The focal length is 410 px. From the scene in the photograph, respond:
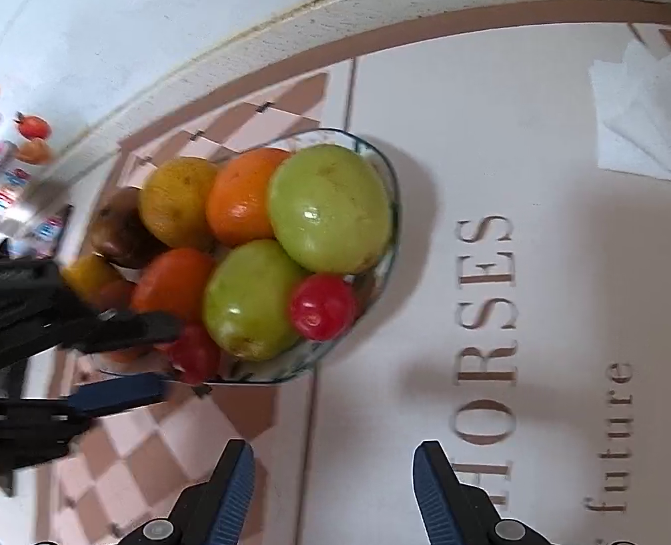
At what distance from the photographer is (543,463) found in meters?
0.146

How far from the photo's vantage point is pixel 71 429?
19.4cm

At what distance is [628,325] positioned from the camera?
15.1cm

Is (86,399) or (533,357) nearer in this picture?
(533,357)

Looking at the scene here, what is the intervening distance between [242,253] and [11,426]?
0.169 meters

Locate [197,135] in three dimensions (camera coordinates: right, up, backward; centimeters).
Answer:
(-13.3, 14.0, -37.9)

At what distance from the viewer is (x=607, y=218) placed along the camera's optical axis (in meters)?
0.174

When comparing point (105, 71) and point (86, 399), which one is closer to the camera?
point (86, 399)

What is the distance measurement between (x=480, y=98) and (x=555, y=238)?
11.1 centimetres

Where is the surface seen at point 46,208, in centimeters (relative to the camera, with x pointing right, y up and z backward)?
(-48.8, 13.3, -57.7)

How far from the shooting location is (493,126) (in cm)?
22.6

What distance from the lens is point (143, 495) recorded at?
0.779 feet

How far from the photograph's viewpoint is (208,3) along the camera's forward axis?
306 mm

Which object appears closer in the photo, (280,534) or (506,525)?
(506,525)

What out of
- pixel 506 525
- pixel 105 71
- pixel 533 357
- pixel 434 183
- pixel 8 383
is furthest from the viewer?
pixel 8 383

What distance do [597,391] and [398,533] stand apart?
0.365ft

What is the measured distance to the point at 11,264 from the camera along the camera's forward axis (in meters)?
0.144

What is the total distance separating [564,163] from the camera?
196mm

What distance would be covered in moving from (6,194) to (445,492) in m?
0.838

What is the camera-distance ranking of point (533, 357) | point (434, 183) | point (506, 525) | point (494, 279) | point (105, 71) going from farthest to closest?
point (105, 71), point (434, 183), point (494, 279), point (533, 357), point (506, 525)

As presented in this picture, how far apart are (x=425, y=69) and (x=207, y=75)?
0.227 m

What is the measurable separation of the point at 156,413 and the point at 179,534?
0.219 meters

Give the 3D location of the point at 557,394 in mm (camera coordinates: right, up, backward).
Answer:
(97, -49, -155)
